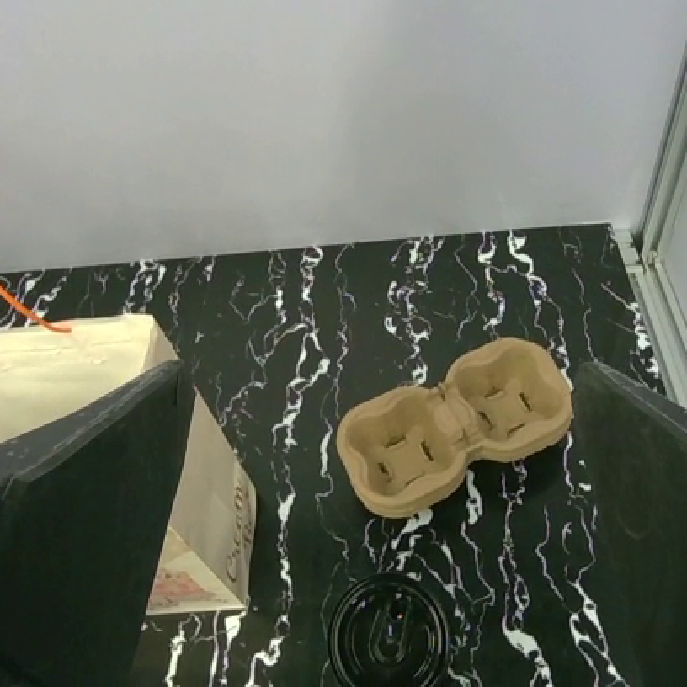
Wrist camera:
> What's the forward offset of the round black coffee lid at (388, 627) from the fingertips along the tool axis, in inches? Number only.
1.7
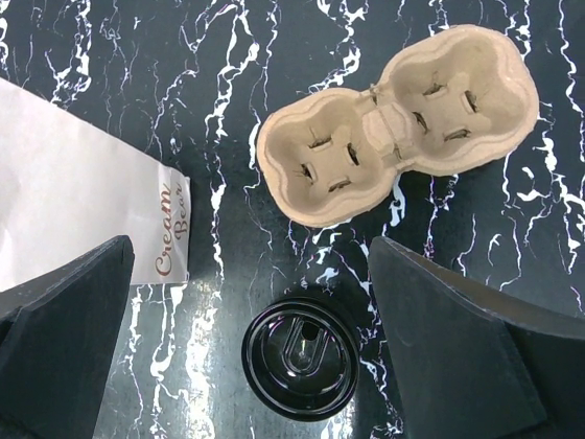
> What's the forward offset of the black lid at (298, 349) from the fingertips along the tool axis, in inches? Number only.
1.2
